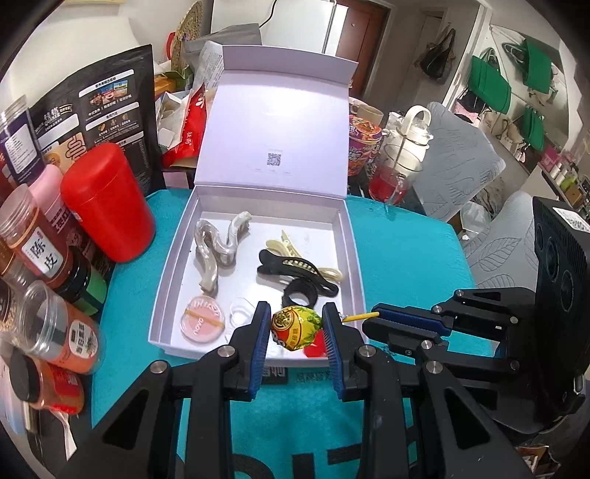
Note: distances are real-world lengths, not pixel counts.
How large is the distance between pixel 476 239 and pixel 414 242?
0.242 meters

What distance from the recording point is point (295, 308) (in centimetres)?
11.6

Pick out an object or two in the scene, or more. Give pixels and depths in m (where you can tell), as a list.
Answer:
- teal-covered table (402, 258): 0.354 m
- brown door (363, 48)

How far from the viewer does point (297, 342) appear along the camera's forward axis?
0.354 ft

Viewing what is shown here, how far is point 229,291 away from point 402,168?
1.130ft

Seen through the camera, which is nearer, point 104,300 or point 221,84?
point 104,300

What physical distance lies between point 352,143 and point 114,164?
401 millimetres

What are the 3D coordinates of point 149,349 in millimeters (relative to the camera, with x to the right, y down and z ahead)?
(-176, 122, 215)

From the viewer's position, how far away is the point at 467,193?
525mm

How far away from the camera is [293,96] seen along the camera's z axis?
12.21 inches

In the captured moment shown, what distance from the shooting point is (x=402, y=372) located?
0.225 ft

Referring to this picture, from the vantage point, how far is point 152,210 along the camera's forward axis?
0.328m

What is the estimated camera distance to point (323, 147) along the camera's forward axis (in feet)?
1.044

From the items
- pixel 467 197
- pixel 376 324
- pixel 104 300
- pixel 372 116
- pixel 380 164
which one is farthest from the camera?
pixel 372 116

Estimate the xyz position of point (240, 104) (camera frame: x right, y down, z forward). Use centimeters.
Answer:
(-8.4, -22.8, 29.9)

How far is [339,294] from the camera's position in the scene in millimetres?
299

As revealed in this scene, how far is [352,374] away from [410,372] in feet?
0.076

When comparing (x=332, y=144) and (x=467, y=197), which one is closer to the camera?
(x=332, y=144)
